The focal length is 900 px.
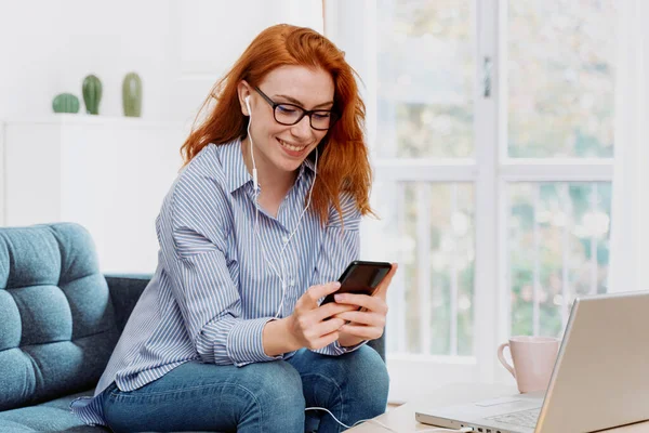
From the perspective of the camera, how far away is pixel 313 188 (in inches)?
79.0

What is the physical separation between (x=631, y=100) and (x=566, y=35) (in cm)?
54

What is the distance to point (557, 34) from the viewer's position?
12.0ft

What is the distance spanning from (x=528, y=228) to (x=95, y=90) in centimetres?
192

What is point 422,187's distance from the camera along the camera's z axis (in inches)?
158

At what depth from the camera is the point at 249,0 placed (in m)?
3.57

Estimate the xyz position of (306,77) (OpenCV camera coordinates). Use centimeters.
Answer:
(-4, -29, 188)

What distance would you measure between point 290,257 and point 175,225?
0.29m

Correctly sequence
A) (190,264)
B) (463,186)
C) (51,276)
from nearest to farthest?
(190,264)
(51,276)
(463,186)

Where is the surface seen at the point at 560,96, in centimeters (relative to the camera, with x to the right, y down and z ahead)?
(97, -49, 370)

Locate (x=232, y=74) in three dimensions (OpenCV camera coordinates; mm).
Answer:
(-204, -313, 1975)

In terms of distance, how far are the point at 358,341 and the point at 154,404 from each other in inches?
17.2

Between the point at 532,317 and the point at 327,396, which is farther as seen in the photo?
the point at 532,317

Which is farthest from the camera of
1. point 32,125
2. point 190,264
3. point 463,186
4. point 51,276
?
point 463,186

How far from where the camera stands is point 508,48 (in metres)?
3.67

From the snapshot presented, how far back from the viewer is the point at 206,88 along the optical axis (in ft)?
12.6

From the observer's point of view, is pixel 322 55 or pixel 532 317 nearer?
pixel 322 55

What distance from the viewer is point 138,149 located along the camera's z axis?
3.66 meters

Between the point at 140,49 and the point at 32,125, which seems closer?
the point at 32,125

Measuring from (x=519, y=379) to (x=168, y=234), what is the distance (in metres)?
0.74

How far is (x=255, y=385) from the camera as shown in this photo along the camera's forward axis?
5.36ft

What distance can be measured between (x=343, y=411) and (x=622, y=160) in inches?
72.3

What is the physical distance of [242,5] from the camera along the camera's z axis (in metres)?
3.56
